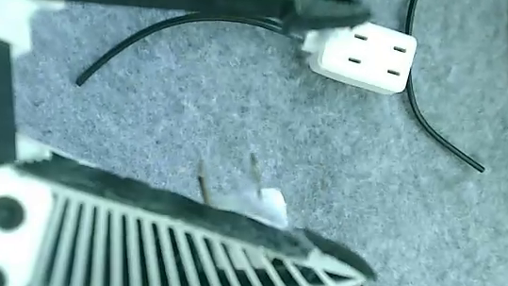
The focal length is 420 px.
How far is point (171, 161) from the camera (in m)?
0.236
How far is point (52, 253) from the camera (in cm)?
6.8
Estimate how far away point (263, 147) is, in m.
0.240
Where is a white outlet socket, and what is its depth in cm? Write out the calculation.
Pixel: (362, 57)
Opposite edges: (305, 38), (410, 68)
Size in the image = √((410 − 305)² + (68 − 38)²) = 109 px
Actual size ≈ 5.7 cm
Depth = focal length × actual size ÷ size in the image = 420 × 5.7 ÷ 109 = 22.0 cm
